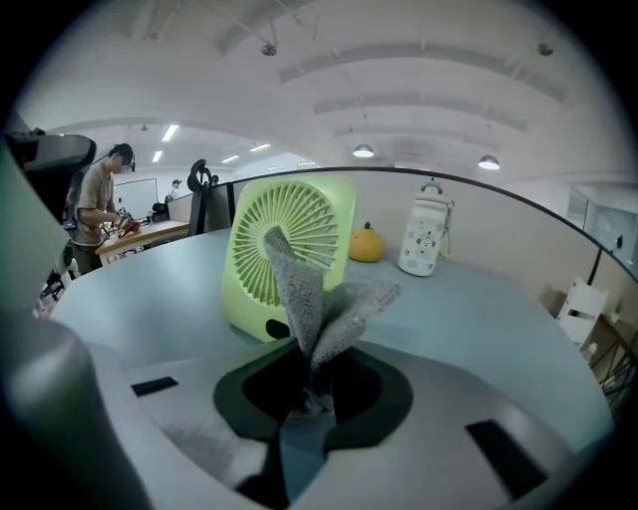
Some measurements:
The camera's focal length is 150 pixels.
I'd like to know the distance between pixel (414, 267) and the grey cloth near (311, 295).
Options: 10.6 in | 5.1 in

10.6 in

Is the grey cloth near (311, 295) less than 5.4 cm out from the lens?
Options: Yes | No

No

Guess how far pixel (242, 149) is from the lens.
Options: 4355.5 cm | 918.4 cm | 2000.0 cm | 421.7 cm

421.7 cm

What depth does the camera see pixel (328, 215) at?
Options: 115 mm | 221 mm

115 mm

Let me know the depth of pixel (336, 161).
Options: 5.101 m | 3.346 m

5.101 m

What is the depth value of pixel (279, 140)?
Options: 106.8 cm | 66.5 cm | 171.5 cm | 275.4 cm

275.4 cm

